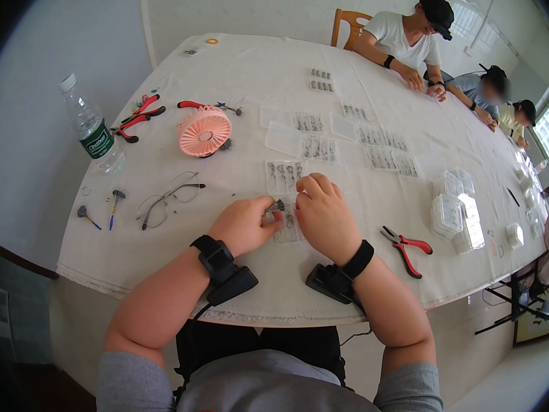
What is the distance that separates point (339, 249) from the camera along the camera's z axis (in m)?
0.25

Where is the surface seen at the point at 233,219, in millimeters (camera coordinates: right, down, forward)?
(-49, 17, 252)

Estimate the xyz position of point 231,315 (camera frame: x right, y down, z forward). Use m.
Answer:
(-0.061, 0.151, 0.260)

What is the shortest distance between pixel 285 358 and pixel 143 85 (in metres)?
0.81

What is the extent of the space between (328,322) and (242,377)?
166 mm

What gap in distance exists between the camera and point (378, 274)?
22.9 centimetres

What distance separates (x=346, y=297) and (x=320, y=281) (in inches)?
1.79

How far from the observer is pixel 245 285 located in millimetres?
261

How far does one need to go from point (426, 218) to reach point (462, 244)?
0.11 m

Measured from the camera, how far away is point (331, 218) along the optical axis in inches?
10.11

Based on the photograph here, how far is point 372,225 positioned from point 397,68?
29.62 inches

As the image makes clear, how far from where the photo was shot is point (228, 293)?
25.2 cm

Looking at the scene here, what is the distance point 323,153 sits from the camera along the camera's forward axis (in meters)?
0.40

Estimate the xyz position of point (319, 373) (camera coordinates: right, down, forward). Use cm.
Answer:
(9.4, 37.3, 34.8)

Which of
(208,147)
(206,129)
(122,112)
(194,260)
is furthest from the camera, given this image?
(122,112)

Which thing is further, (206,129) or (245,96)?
(245,96)

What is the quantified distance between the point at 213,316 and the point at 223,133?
28.2 centimetres

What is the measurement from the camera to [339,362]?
400mm

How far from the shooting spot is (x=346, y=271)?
0.24 m

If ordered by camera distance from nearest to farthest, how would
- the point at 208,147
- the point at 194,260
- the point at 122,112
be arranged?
1. the point at 194,260
2. the point at 208,147
3. the point at 122,112

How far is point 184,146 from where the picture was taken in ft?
0.98

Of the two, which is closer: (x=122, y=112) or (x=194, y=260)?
(x=194, y=260)
